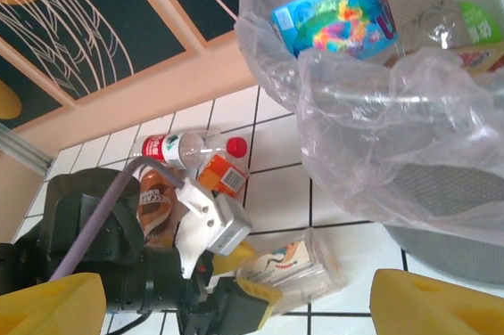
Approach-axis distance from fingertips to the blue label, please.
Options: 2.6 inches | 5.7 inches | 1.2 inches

5.7 inches

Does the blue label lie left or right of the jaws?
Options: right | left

right

